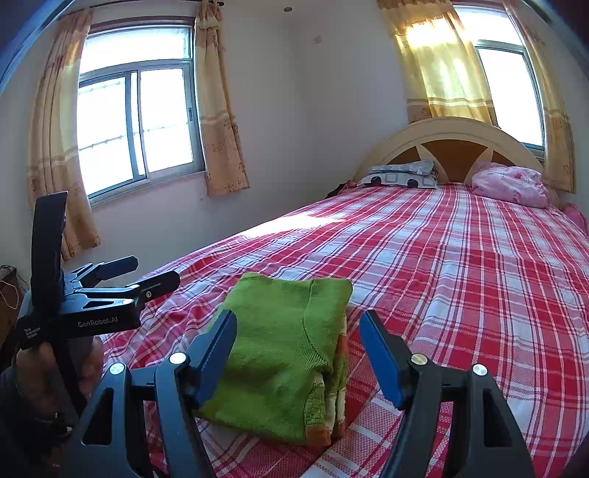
1. Give the depth of the point located at (279, 353) relative to the camera. Use a full sentence.
From the look of it, the point located at (279, 353) is 233 mm from the camera.
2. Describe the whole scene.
This is a bedroom with a large bed covered in a red and white plaid bedspread, with pillows near a curved headboard. A folded green cloth lies on the near part of the bed, and two windows with yellowish curtains let in daylight. Black gripper parts are visible in the foreground, along with another black device held by a hand on the left.
3. Let me check the distance from the surface at (477, 143) to the point located at (279, 353). Use a full sentence.
The segment joining the surface at (477, 143) and the point located at (279, 353) has a length of 1846 mm.
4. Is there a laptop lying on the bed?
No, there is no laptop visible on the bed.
5. the depth at the surface at (344, 95)? Use a full sentence.
The distance from the camera to the surface at (344, 95) is 1711 mm.
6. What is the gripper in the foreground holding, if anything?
The gripper doesn't appear to be holding anything; its jaws are open on either side of a green cloth.
7. Tell me the distance from the viewpoint to the surface at (148, 366). Use a full sentence.
In this image, the depth of the surface at (148, 366) is roughly 285 mm.
